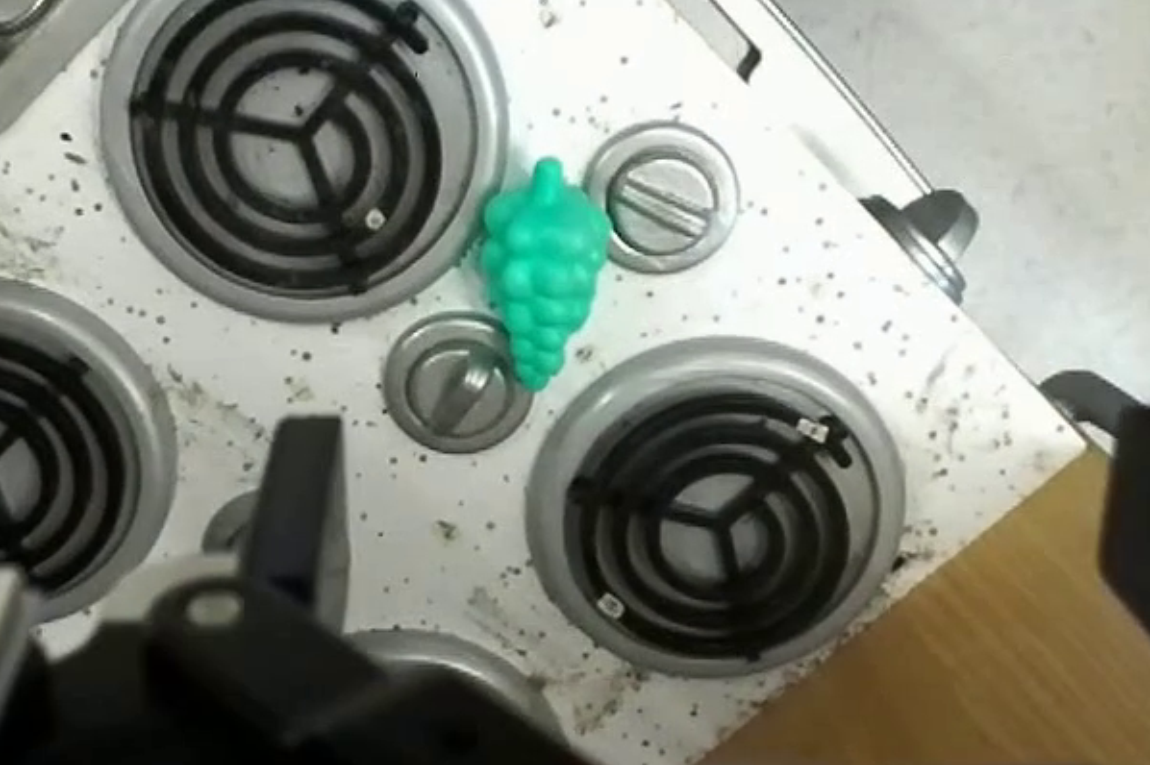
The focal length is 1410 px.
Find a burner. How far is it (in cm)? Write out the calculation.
Pixel: (299, 114)
Edge pixels: (109, 162), (498, 96)
Apparent span = sqrt((498 - 109)^2 + (162 - 96)^2) = 395 px
True span ≈ 13.1 cm
Depth = focal length * true span / apparent span = 1410 * 13.1 / 395 = 46.8 cm
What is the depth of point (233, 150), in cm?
46.8
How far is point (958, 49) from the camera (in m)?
1.037
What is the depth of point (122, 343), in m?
0.494
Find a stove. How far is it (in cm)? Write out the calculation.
Pixel: (716, 466)
Edge pixels: (527, 507), (900, 507)
Apparent span = 900 - 527 = 373 px
True span ≈ 13.2 cm
Depth = focal length * true span / apparent span = 1410 * 13.2 / 373 = 49.9 cm
